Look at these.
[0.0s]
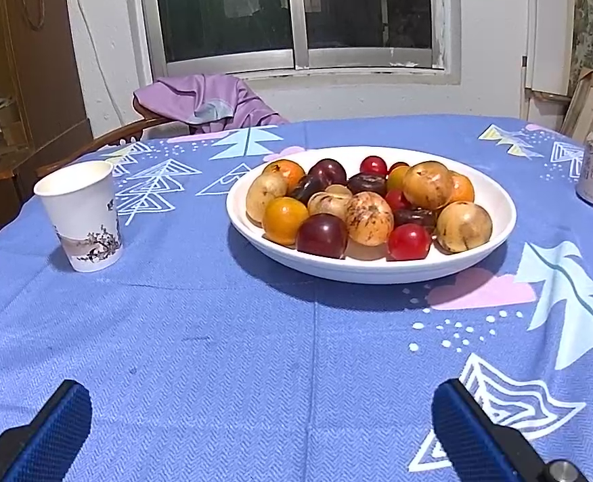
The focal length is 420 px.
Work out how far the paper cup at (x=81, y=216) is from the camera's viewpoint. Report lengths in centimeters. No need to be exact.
31 centimeters
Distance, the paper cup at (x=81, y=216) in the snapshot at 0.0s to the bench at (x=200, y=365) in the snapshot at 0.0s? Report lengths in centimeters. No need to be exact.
17 centimeters
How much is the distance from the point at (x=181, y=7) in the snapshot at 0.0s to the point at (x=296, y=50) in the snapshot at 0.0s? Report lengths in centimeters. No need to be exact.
47 centimeters
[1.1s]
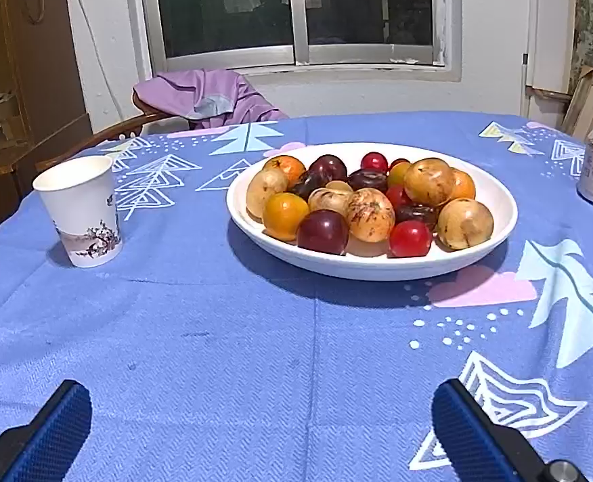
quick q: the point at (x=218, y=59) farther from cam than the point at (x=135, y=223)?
yes
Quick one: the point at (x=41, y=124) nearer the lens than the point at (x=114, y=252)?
no
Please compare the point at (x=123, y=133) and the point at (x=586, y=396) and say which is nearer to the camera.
the point at (x=586, y=396)
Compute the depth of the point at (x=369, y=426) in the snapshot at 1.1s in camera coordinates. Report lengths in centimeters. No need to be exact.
20 centimeters
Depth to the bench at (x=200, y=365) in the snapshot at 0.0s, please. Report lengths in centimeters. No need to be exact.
24 centimeters
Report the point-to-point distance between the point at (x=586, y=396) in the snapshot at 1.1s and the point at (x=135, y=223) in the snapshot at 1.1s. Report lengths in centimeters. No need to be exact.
41 centimeters
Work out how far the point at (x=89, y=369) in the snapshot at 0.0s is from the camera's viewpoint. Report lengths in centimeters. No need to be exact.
24 centimeters
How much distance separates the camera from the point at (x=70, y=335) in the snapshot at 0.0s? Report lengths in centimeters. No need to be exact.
26 centimeters
